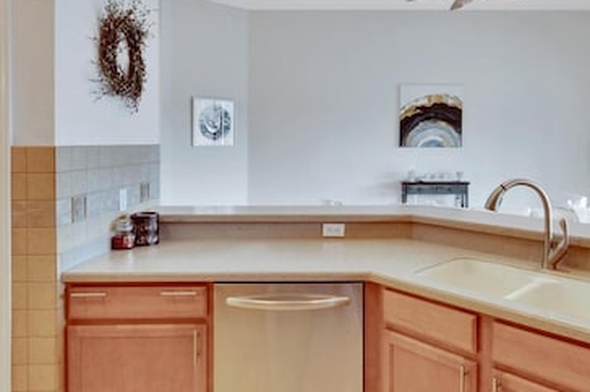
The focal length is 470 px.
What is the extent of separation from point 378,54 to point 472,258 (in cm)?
471

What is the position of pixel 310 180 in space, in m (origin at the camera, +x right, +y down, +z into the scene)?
(0.24, -0.24, 6.54)

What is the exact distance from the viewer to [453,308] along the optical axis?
1.65 meters

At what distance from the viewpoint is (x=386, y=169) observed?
643 centimetres

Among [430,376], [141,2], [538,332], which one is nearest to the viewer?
[538,332]

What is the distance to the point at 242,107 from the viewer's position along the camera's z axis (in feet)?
20.9

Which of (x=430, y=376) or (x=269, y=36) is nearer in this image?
(x=430, y=376)

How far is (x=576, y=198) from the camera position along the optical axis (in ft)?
19.6

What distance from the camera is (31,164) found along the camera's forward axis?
1958mm

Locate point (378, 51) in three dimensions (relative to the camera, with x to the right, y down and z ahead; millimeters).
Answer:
(1169, -2012, 6264)

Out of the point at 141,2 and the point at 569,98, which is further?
the point at 569,98

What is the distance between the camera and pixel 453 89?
6.19 metres

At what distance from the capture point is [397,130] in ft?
20.8

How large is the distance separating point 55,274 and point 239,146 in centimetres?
451

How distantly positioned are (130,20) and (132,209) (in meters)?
0.96

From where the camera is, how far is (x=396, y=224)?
260 centimetres

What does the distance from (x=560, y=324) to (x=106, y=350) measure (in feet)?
5.55

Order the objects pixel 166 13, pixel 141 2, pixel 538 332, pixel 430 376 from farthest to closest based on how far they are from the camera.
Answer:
pixel 166 13 → pixel 141 2 → pixel 430 376 → pixel 538 332

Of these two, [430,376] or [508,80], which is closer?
[430,376]

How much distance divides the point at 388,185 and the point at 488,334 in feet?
16.4

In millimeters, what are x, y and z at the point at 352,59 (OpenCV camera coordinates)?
(813, -1903, 6318)

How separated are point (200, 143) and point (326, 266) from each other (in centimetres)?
427

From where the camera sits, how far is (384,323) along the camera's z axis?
1932 mm
